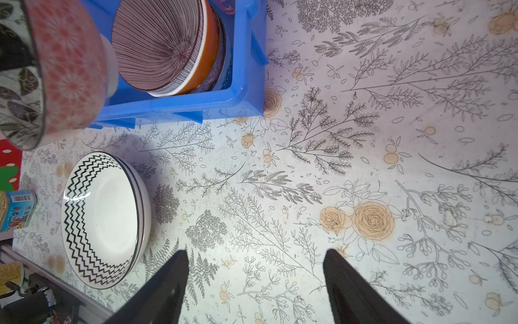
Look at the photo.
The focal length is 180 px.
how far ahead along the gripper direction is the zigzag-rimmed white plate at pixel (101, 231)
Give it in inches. About 7.4 inches
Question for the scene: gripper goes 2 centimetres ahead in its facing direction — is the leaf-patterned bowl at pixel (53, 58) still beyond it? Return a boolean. True
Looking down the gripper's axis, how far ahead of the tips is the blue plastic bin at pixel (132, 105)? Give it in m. About 0.148 metres
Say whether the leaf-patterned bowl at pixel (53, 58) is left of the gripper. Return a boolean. True
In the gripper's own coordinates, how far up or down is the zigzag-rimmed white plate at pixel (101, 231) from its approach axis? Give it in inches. 7.2 inches down
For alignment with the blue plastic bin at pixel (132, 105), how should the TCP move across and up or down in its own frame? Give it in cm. 13.8 centimetres to the left; 4.5 centimetres up
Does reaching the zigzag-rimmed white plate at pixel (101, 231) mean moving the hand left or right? Left
